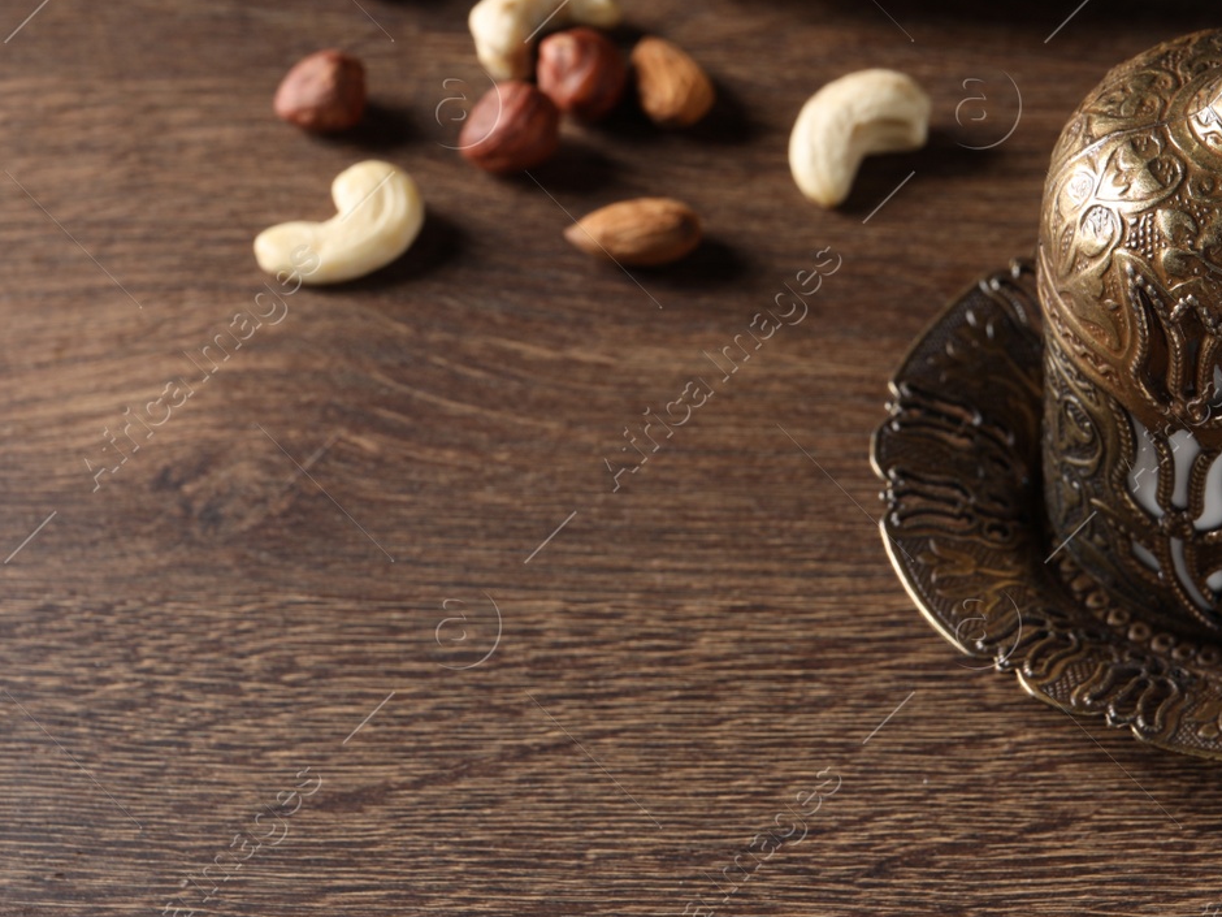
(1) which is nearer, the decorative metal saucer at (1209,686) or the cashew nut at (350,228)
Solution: I'd say the decorative metal saucer.
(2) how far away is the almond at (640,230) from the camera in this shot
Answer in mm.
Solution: 439 mm or so.
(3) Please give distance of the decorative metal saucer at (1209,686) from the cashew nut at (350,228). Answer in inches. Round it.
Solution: It's about 7 in.
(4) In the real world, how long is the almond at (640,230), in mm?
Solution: My estimate is 24 mm.
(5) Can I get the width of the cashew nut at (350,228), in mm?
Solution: I'd estimate 17 mm.
